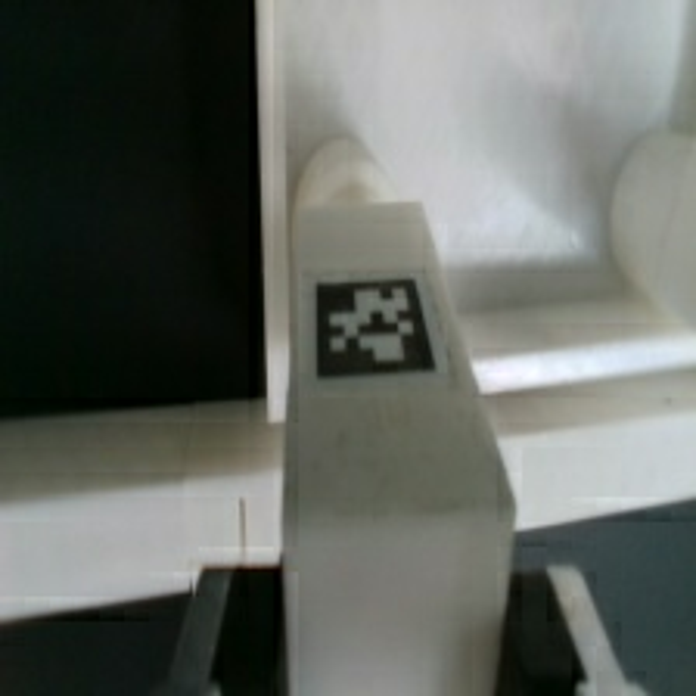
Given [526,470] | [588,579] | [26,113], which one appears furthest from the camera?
[588,579]

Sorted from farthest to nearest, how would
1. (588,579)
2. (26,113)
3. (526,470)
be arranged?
(588,579) > (526,470) > (26,113)

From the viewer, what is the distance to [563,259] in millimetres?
179

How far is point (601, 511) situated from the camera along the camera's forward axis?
170 millimetres

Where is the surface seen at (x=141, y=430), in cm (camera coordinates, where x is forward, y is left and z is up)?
(15.6, 6.7, -1.6)

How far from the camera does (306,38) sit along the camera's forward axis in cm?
14.7

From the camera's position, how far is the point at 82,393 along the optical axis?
0.518ft

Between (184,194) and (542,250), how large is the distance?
0.122 m

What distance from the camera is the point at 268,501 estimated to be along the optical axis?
0.477 ft

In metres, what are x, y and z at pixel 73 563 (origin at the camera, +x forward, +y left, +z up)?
(0.137, 0.078, -0.035)

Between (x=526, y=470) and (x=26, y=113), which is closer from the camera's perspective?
(x=26, y=113)

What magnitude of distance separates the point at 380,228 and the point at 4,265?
118 mm

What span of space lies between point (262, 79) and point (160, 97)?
0.038m

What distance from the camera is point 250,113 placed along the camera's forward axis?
151mm

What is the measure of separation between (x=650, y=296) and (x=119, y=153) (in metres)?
0.178

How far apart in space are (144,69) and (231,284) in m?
0.043

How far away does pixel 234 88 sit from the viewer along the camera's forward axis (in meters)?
0.149

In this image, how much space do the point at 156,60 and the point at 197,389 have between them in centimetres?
6.0

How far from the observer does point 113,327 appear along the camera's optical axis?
0.156 m

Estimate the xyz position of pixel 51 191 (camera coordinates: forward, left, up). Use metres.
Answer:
(0.145, 0.089, 0.025)

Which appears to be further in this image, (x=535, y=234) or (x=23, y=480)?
(x=535, y=234)

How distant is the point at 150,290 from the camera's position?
0.511 feet

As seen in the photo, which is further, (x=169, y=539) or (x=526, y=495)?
(x=526, y=495)
